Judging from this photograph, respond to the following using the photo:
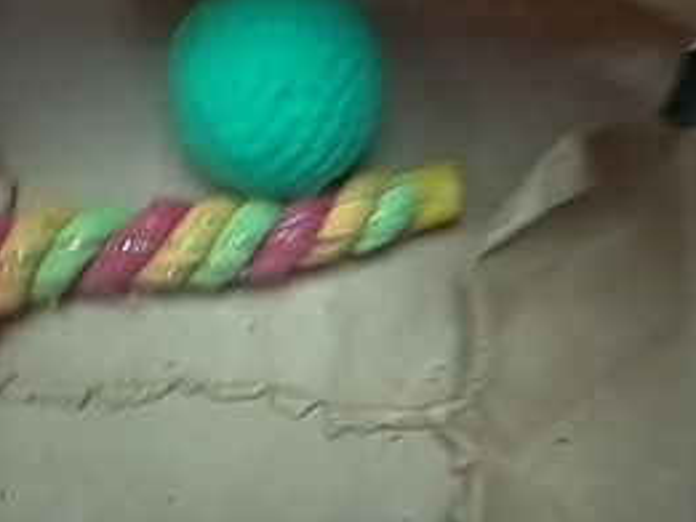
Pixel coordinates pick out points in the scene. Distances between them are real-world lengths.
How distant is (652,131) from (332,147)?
0.257 ft

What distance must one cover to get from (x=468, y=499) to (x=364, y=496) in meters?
0.023

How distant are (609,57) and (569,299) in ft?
0.183

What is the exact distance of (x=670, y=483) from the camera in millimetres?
190

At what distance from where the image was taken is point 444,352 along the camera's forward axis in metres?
0.194

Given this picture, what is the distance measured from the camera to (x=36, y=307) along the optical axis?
18.4cm

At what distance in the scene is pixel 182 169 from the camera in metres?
0.191

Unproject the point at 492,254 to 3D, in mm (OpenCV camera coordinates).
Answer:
(32, -2, 196)

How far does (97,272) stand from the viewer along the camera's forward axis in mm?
174

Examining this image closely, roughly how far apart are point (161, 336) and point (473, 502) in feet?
0.250

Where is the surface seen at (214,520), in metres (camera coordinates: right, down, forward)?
(-0.028, 0.055, 0.182)

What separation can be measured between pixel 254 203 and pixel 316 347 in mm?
35

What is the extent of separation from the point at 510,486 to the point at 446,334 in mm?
36

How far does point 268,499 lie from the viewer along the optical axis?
0.184m

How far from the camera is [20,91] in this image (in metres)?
0.189

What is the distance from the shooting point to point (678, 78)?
8.05 inches

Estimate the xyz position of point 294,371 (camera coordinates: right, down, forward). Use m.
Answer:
(-0.011, 0.024, 0.190)

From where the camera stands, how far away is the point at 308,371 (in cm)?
19.0
